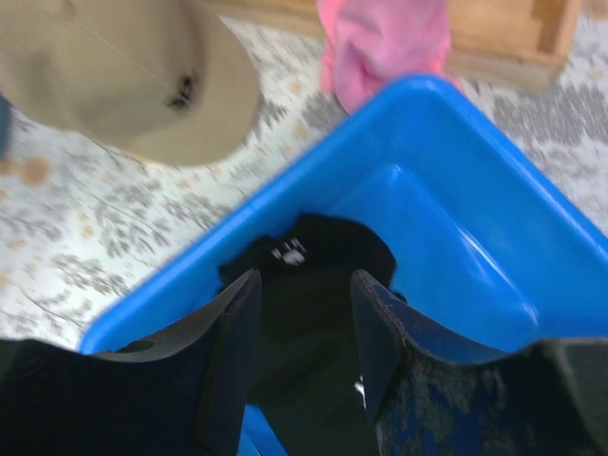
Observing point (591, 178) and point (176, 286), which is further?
point (591, 178)

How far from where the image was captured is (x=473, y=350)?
7.1 centimetres

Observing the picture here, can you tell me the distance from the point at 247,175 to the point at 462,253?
26.0cm

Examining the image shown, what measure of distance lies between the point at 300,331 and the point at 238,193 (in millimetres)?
227

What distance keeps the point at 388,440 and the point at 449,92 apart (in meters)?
0.296

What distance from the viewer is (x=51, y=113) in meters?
0.309

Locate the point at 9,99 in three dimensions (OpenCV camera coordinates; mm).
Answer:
(-248, -110, 305)

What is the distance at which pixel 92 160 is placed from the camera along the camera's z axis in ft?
1.496

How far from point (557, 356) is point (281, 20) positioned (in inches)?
19.64

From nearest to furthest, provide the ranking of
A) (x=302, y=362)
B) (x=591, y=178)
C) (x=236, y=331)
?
(x=236, y=331)
(x=302, y=362)
(x=591, y=178)

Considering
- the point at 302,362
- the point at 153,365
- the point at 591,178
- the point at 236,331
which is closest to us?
the point at 153,365

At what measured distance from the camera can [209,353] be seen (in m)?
0.079

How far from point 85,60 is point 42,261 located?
291 mm

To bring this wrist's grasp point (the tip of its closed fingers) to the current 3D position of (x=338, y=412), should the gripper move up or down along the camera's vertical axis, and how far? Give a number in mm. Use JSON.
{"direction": "down", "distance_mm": 127}

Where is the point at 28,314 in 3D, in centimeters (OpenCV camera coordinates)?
(-32.6, 9.7, 42.9)

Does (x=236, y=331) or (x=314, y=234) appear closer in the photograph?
(x=236, y=331)

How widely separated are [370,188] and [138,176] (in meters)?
0.279

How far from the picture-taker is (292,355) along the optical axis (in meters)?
0.259

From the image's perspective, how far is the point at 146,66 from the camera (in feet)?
0.918

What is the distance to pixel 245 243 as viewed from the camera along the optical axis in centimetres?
32.9

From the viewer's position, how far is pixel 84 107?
28.7 centimetres

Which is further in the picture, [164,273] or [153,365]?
[164,273]

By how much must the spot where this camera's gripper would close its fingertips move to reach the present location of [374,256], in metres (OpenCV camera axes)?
(0.054, 0.000, 0.146)

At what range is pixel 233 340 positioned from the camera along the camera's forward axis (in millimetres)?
101

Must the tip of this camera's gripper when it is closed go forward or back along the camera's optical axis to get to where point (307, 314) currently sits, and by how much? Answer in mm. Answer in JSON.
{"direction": "forward", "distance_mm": 113}

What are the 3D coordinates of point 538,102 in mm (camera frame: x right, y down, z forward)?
(275, -155, 438)

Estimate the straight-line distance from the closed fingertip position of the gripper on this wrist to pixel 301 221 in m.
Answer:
0.183
